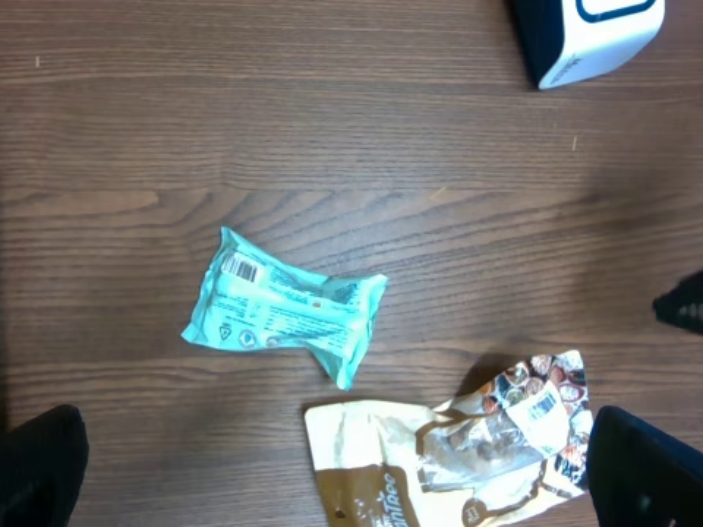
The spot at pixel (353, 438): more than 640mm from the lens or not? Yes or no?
No.
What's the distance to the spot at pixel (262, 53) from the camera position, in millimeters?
About 370mm.
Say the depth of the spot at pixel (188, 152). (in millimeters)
About 352mm.
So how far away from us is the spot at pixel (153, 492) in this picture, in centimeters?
About 32.9cm.
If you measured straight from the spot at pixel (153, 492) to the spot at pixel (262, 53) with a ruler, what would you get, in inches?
About 13.3in.
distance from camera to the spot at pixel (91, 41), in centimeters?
About 34.4cm.
